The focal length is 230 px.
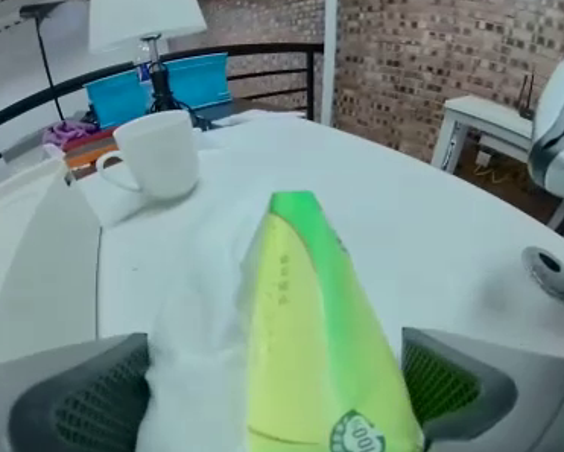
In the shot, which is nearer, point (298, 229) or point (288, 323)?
point (288, 323)

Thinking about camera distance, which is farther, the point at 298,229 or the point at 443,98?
the point at 443,98

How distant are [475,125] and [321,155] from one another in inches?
34.93

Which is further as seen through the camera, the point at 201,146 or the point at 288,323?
the point at 201,146

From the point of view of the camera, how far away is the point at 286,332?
75 mm

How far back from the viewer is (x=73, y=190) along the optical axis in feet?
0.528

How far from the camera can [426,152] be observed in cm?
160.6

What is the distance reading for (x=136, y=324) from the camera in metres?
0.130

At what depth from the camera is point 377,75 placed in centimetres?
160.8

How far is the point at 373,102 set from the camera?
1.764 m

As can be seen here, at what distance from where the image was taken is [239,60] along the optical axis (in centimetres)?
280.5

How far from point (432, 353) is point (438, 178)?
26.2cm

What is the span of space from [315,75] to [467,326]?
2450mm

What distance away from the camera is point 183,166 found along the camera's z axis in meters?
0.219

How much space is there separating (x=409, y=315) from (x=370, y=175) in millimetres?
182

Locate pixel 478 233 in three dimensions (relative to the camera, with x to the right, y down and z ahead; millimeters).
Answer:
(192, 8, 187)

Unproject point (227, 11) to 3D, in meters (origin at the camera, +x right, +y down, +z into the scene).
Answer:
(-0.771, -3.086, 2.531)

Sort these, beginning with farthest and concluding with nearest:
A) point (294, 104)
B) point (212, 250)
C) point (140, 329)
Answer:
point (294, 104) > point (212, 250) > point (140, 329)

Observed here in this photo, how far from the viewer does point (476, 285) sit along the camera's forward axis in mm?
145

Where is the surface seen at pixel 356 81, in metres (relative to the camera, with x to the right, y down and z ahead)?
(0.658, -1.267, 1.775)

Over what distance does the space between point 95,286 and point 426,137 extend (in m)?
2.022

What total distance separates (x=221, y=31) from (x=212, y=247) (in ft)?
13.451

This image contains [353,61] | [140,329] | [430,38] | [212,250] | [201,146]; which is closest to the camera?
[140,329]
